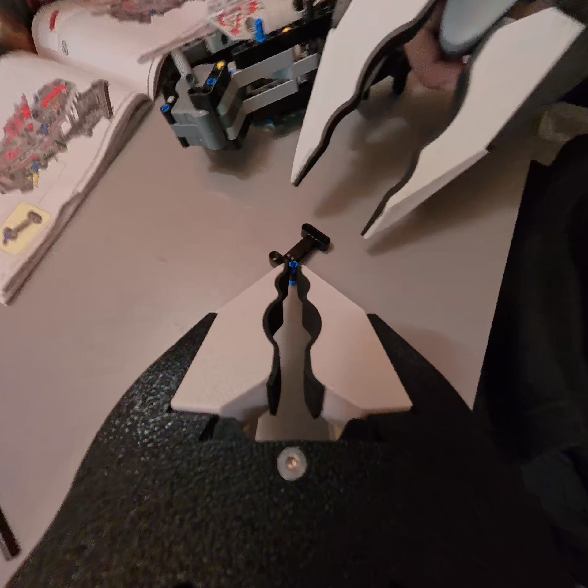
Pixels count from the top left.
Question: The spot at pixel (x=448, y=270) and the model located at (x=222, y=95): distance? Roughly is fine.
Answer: 181 mm

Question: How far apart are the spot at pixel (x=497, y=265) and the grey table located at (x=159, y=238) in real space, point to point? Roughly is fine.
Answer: 241 mm

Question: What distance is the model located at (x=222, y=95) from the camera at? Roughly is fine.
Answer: 147 mm

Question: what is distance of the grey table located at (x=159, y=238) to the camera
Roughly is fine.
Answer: 184 mm

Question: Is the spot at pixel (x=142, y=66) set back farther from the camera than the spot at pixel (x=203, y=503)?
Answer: Yes

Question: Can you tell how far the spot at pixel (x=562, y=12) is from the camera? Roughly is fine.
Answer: 85 mm

